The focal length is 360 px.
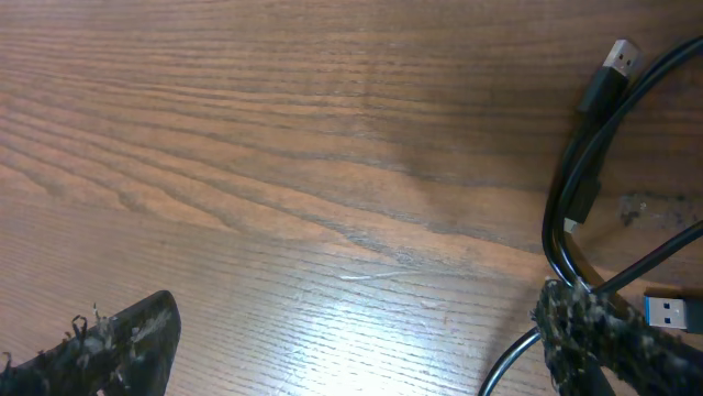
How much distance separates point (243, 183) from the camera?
22.9 cm

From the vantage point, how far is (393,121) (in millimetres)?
201

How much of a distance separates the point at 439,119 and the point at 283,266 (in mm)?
125

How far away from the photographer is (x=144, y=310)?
81mm

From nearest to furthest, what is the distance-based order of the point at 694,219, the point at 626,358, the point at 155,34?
the point at 626,358 → the point at 694,219 → the point at 155,34

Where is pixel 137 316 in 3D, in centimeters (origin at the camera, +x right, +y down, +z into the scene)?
(-4.7, 2.7, 7.9)

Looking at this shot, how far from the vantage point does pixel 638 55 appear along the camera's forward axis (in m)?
0.17

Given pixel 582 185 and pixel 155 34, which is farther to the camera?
pixel 155 34

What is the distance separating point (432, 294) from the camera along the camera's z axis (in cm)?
18.8

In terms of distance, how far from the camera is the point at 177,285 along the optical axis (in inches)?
9.49

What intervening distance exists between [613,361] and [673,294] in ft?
0.42

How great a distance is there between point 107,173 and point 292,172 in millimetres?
157

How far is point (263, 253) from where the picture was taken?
0.22 m

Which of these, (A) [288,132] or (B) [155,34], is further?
(B) [155,34]

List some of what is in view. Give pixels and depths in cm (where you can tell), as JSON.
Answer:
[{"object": "silver-tipped plug", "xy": [621, 54], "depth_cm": 16.1}, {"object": "thin black cable", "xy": [554, 248]}, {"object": "blue-tongued plug", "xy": [665, 311], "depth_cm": 15.3}]

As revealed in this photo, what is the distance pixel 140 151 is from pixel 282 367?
0.599ft

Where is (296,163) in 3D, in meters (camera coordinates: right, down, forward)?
(-0.032, -0.020, 0.218)

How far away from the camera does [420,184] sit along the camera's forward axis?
0.19 m
